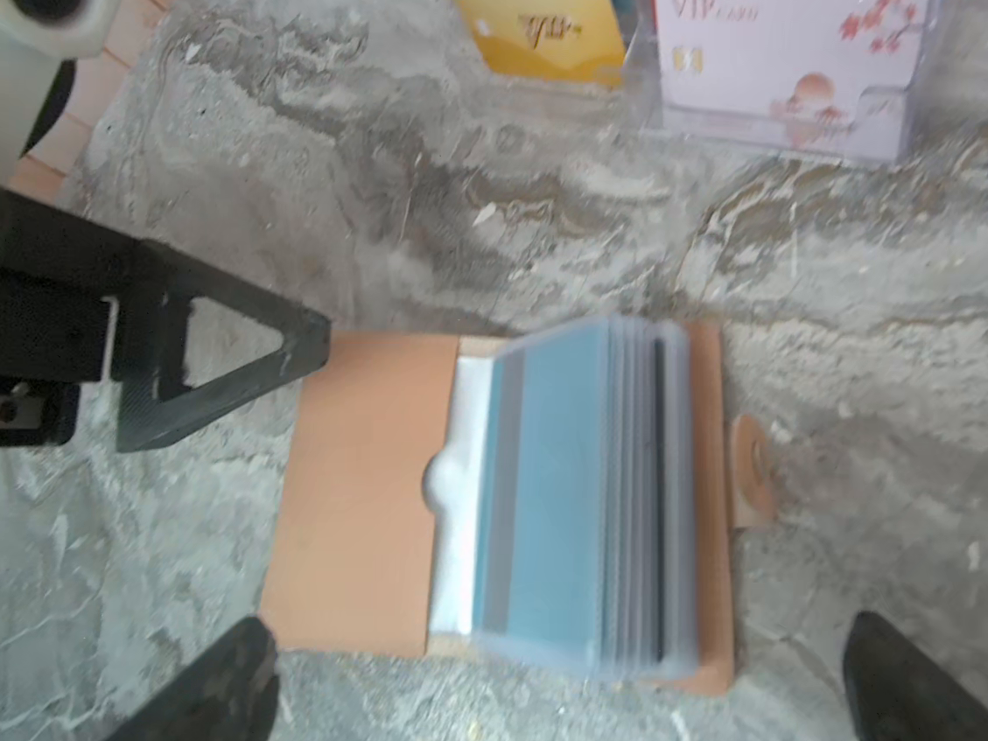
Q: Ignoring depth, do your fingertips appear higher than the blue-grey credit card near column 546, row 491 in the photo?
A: no
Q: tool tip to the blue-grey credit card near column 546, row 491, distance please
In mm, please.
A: 88 mm
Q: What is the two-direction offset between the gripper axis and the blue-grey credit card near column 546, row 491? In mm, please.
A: 2 mm left; 41 mm down
